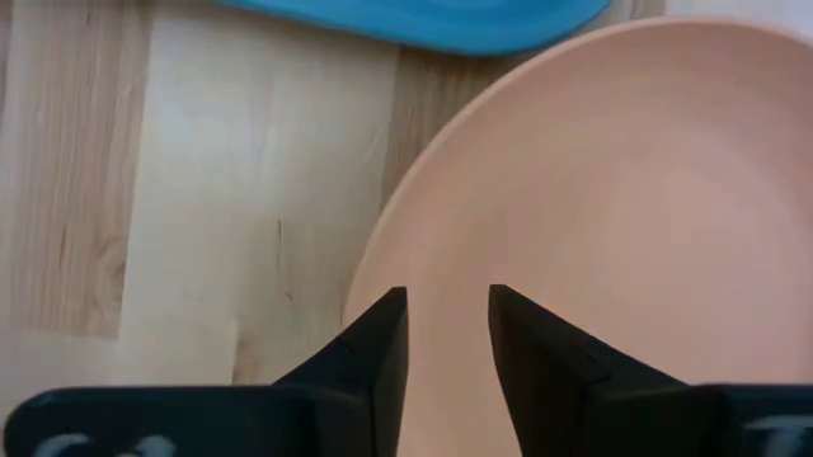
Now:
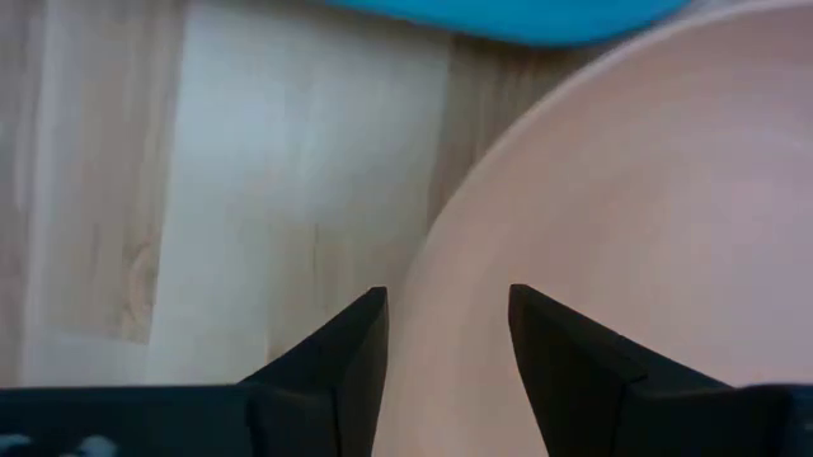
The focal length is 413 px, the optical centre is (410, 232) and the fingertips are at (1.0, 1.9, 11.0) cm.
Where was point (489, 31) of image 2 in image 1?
[434, 41]
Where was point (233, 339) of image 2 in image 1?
[200, 332]
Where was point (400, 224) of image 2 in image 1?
[355, 213]
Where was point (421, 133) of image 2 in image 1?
[371, 132]
